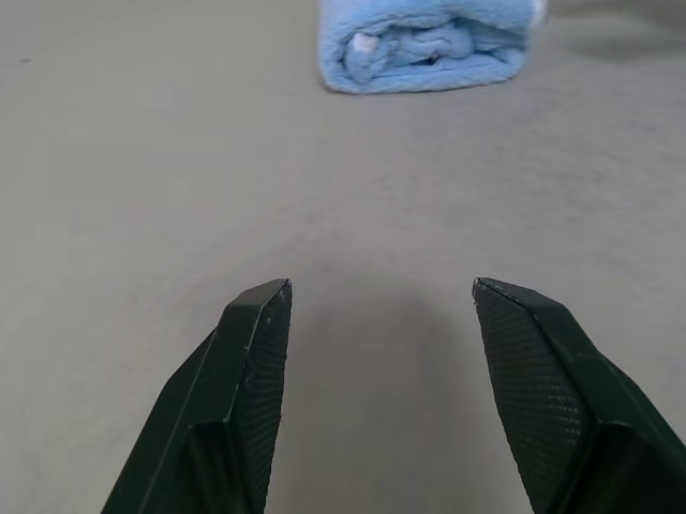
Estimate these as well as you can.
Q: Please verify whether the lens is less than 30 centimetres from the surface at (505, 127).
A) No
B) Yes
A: B
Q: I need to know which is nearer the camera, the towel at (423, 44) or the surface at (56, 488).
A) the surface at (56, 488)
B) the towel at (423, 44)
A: A
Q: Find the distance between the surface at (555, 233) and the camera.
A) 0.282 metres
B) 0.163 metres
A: B
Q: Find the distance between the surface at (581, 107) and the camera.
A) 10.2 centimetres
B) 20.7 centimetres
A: B
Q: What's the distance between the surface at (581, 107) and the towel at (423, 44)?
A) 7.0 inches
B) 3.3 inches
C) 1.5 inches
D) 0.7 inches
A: B
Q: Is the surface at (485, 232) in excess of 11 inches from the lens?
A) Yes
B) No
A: B
